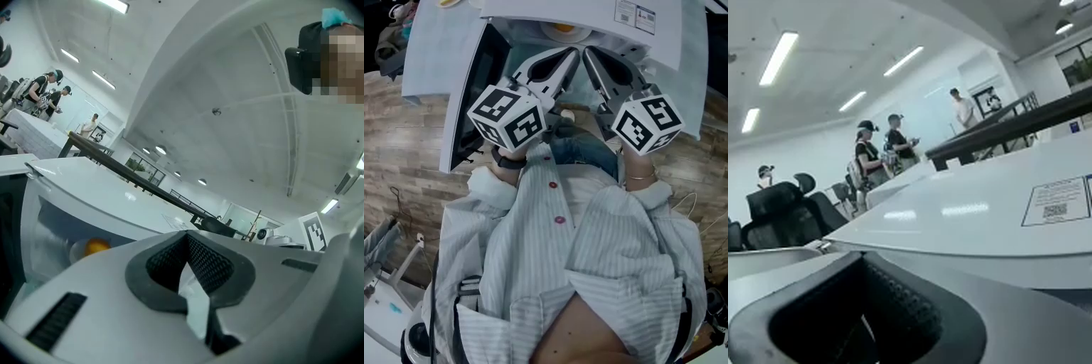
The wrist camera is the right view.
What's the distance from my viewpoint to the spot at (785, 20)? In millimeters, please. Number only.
2182
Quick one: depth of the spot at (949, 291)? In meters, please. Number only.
0.078
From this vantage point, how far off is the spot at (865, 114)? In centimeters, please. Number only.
489.4
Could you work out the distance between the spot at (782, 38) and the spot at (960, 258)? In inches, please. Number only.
114.1
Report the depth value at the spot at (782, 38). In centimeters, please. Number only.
189.9
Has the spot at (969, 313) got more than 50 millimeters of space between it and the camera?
Yes
